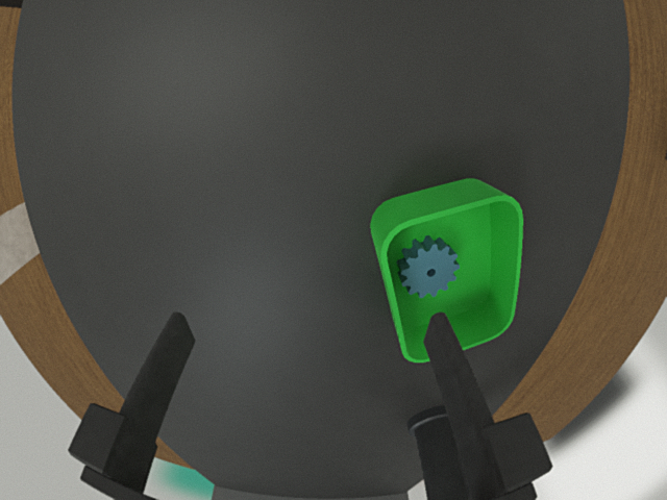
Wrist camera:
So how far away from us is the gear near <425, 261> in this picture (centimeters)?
21.1 cm
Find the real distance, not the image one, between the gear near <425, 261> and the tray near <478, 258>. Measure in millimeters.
67 mm
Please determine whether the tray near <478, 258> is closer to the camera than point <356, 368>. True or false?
True
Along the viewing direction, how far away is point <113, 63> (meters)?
0.138 m
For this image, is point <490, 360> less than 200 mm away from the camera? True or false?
False
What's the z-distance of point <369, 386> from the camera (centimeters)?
32.4 cm
